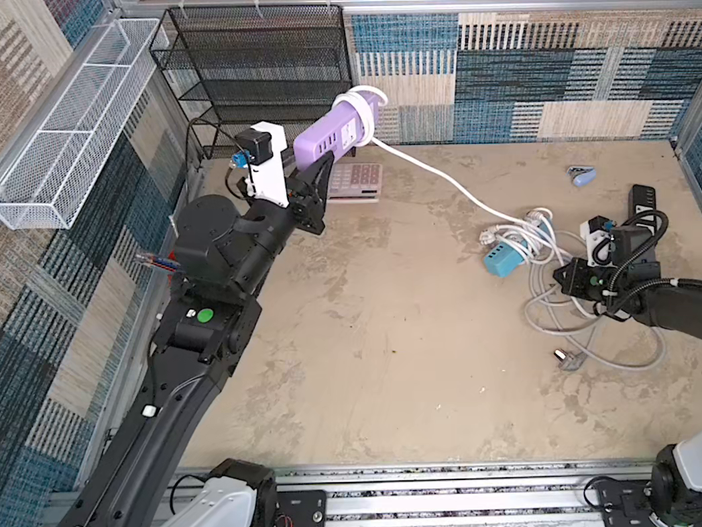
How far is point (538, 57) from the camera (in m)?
1.091
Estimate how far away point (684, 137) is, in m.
1.232
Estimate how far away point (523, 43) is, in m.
1.064
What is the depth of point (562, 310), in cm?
95.7
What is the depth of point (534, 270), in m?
1.012
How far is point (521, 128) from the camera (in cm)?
124.5
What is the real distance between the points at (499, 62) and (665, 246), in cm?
51.7
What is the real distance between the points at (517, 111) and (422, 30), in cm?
31.1
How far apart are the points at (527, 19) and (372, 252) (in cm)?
56.8
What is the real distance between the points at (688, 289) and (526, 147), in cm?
66.2
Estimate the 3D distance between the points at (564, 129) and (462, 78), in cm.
30.4
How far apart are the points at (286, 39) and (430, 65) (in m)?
0.304
